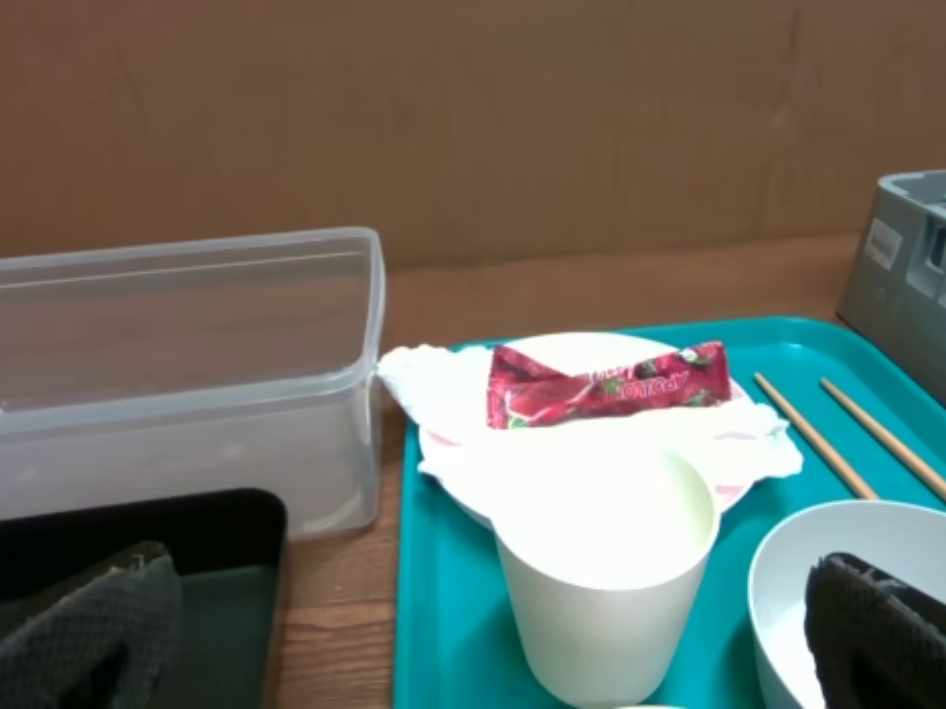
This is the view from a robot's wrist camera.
Moving forward 43 cm along where it's aimed, does the hand stay short of the thin wooden chopstick near (932, 479)? No.
Give the depth of the red sauce packet near (537, 398) relative to the camera. Roughly 37.1 cm.
left or right of the jaws: the thin wooden chopstick near (932, 479) Right.
